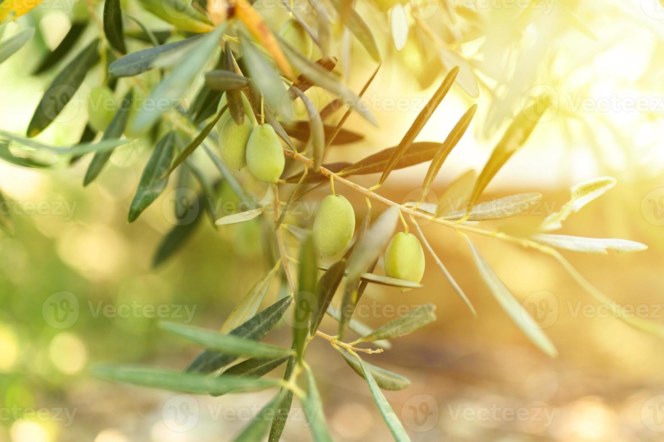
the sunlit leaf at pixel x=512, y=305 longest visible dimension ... 0.050 m
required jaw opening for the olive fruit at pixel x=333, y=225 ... 0.017 m
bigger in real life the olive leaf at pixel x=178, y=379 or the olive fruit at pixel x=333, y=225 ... the olive leaf
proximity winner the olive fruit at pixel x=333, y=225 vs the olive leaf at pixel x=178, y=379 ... the olive leaf
